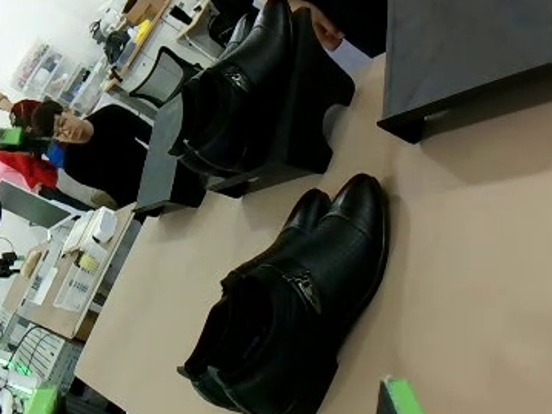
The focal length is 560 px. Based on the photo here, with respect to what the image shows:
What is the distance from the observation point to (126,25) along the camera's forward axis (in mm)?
4329

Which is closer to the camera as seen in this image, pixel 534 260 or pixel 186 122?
pixel 534 260

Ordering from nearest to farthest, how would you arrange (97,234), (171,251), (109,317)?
1. (171,251)
2. (109,317)
3. (97,234)

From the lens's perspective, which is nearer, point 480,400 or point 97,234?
point 480,400

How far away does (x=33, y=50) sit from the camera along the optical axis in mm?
4788

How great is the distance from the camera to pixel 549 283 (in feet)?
1.23

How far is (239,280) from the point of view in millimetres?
526

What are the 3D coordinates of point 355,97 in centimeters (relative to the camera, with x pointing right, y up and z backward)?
(11.4, 15.3, -76.9)

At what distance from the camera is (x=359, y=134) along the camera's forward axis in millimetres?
712

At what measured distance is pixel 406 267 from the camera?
1.674ft

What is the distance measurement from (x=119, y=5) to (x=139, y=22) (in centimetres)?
56.1

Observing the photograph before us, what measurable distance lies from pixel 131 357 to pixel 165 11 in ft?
12.30

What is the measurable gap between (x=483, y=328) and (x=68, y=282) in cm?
214.9

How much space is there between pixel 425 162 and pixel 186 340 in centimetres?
43.9

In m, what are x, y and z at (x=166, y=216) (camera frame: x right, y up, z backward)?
(-0.238, -0.019, -1.200)

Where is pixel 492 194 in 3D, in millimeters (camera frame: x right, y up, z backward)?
(192, 13, -467)

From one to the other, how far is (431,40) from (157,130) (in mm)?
805

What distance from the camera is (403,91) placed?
1.767 feet

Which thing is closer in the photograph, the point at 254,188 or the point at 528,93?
the point at 528,93

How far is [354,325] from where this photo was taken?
525 millimetres

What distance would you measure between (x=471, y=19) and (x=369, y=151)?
231mm

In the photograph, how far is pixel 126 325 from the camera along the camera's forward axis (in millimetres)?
1049

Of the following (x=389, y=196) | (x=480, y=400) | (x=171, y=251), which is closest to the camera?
(x=480, y=400)
